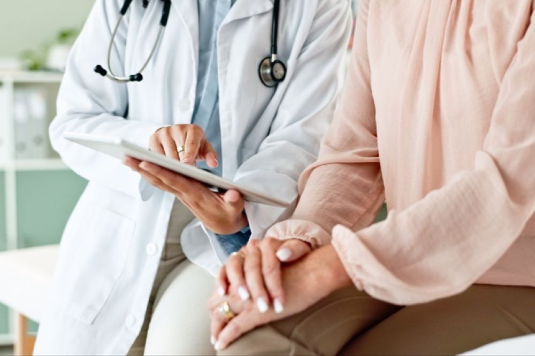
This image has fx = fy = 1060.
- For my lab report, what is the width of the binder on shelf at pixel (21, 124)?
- approximately 0.07 m
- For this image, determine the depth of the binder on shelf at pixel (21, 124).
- approximately 4.68 m
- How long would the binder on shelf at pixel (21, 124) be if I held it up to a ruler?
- approximately 0.31 m
